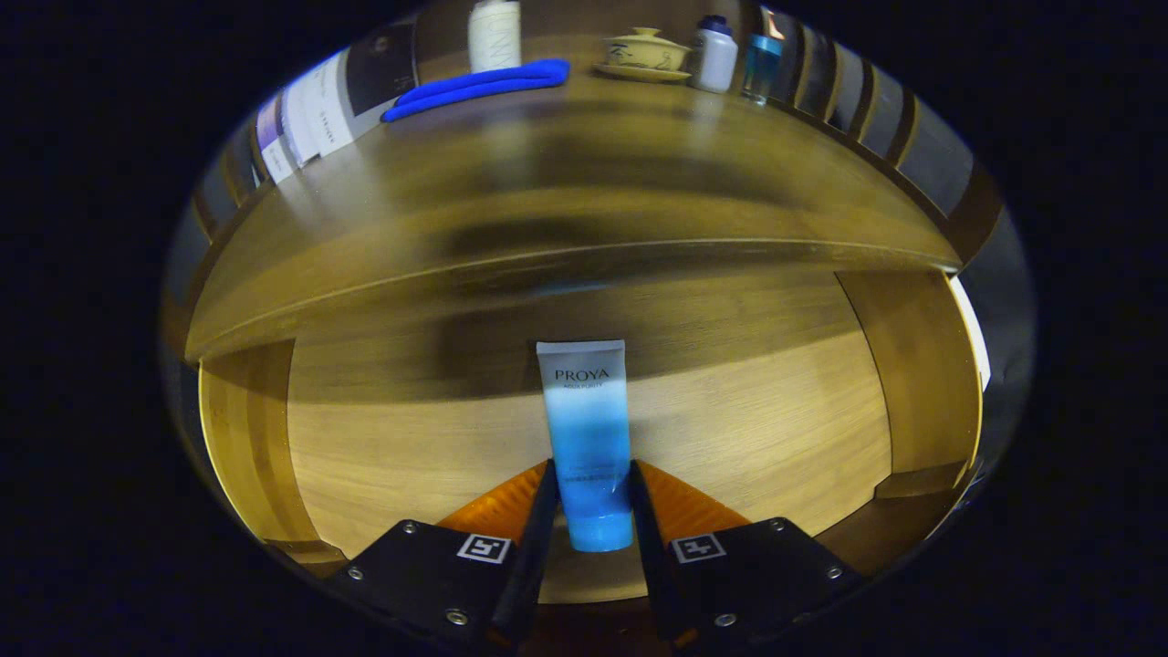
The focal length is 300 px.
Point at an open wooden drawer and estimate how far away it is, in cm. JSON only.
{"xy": [758, 430], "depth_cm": 15.0}
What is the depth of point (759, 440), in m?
0.148
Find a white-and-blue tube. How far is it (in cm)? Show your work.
Position in the image: (586, 430)
Edges: (552, 448), (630, 444)
Apparent size = √((630 − 552)² + (448 − 444)²) = 78 px
Real size ≈ 3.7 cm
Depth = focal length × real size ÷ apparent size = 300 × 3.7 ÷ 78 = 14.2 cm
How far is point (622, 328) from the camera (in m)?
0.170
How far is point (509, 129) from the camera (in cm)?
24.6
